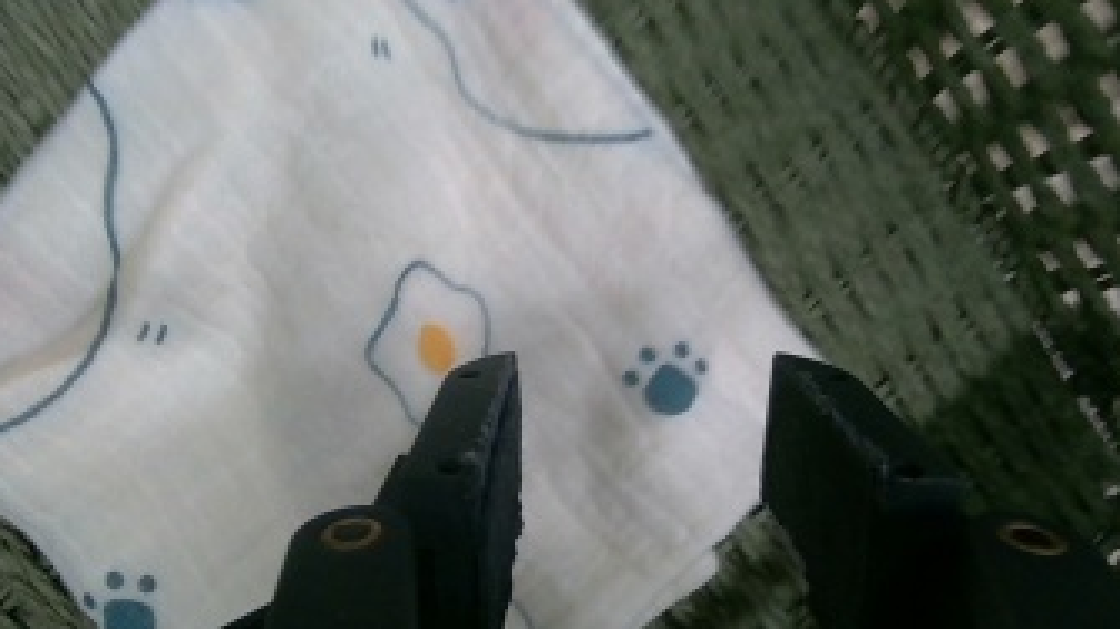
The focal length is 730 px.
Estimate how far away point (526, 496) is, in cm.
14.8
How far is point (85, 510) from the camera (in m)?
0.137
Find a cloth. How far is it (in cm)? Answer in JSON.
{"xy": [359, 189], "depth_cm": 14.2}
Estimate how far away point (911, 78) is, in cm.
17.0
